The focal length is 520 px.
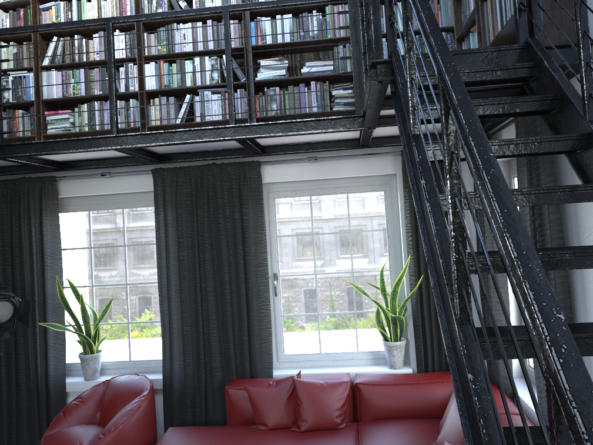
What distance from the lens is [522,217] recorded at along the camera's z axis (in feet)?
9.51

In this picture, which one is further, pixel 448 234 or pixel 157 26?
pixel 157 26

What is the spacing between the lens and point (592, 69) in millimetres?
1641

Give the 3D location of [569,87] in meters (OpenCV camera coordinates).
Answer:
(0.97, -0.48, 1.83)

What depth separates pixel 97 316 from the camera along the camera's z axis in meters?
4.59

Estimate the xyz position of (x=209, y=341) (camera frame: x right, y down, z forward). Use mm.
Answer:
(-716, 980, 4333)

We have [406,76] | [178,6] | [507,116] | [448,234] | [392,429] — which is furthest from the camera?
[178,6]

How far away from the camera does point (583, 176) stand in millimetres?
1754

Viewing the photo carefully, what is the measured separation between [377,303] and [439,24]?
227 cm

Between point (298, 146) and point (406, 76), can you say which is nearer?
point (406, 76)

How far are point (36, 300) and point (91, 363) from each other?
722 millimetres

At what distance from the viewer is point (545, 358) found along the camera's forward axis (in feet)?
2.13

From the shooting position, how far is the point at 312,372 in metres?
4.33

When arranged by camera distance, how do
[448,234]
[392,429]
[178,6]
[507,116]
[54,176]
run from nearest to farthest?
[448,234] < [507,116] < [392,429] < [178,6] < [54,176]

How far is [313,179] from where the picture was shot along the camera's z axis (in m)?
4.47

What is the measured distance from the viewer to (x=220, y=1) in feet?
13.7

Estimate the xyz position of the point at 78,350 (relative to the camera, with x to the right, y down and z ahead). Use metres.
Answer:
(-1.96, 1.14, 4.73)

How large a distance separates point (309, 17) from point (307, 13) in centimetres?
4

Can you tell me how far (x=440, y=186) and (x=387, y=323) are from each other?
119 centimetres

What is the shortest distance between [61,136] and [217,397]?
2.54 metres

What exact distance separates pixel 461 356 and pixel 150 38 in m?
3.88

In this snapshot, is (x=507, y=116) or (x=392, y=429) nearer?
(x=507, y=116)

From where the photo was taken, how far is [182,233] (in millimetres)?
4365
